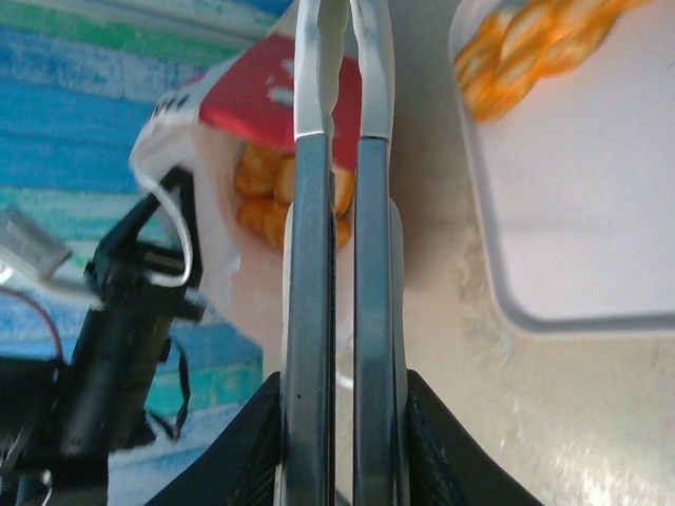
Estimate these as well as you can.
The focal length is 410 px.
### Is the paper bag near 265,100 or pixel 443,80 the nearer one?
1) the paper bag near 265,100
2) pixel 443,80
1

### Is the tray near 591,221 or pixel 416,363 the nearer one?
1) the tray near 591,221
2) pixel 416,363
1

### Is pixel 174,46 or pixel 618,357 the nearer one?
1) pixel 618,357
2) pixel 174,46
1

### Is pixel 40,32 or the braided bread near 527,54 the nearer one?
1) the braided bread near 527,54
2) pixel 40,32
1

